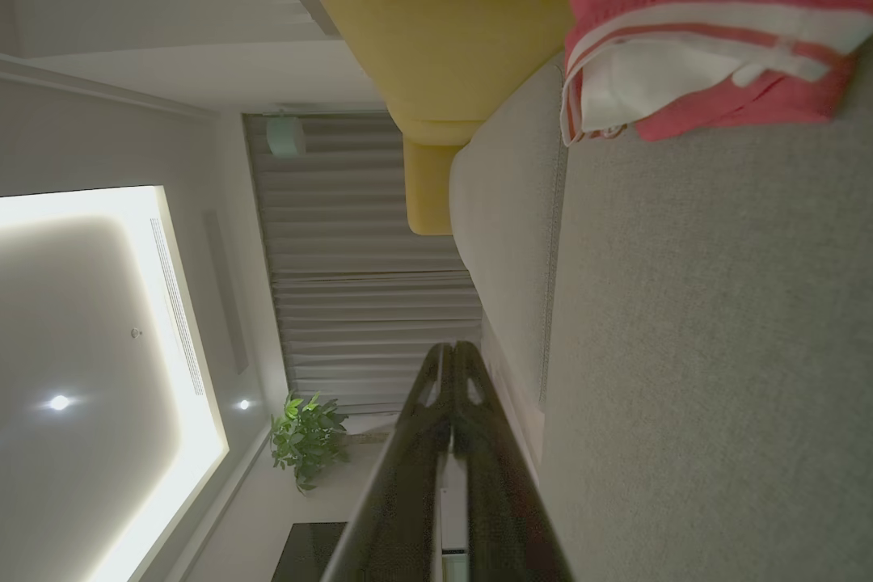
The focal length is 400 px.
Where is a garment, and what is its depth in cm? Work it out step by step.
Location: (684, 65)
Endpoints: (565, 72), (851, 72)
Apparent size = 851 - 565 = 286 px
Actual size: about 9.8 cm
Distance from the camera = focal length * actual size / apparent size = 400 * 9.8 / 286 = 13.7 cm
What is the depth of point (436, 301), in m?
3.914
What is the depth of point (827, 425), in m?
0.119
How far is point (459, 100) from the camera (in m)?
1.038
